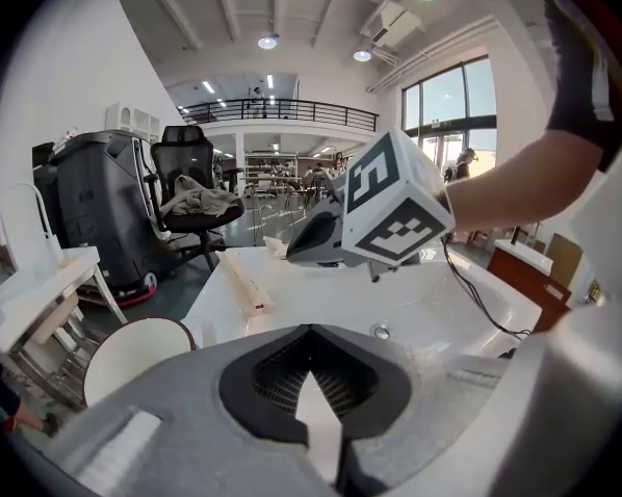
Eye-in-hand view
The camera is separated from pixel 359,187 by 12 centimeters.
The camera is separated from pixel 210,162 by 113 centimeters.
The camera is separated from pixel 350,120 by 485 centimeters.
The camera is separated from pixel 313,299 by 27 centimeters.
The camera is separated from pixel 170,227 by 74 centimeters.
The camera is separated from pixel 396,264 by 13 centimeters.
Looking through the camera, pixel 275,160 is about 523 centimeters away.
